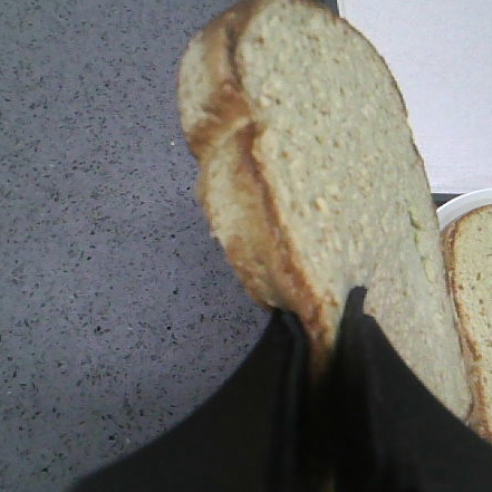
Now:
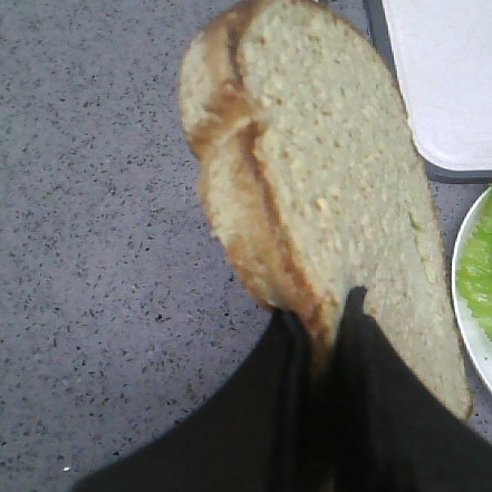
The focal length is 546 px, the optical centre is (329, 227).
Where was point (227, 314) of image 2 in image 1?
[169, 327]
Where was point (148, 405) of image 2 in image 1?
[82, 420]
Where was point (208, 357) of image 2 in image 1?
[146, 371]
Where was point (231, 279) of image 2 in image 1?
[175, 292]
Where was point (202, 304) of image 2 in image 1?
[144, 316]
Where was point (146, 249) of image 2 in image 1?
[88, 258]
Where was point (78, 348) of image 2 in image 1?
[10, 359]
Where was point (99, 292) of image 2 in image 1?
[36, 301]
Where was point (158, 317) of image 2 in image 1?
[97, 328]
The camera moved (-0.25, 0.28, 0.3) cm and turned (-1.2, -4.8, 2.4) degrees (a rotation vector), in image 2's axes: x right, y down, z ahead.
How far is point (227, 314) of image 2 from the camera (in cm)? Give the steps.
In image 1: (169, 327)
Lens distortion: small
Without the rotation = (169, 327) rotated by (1.2, 4.8, -2.4) degrees = (222, 319)
Parallax in x = 222 − 227 = -5 px, too small to triangulate
Depth by eye ≈ 28.5 cm
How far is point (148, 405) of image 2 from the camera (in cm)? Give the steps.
In image 1: (82, 420)
Lens distortion: small
Without the rotation = (82, 420) rotated by (1.2, 4.8, -2.4) degrees = (144, 410)
Parallax in y = 410 − 405 = 5 px, too small to triangulate
Depth by eye ≈ 26.0 cm
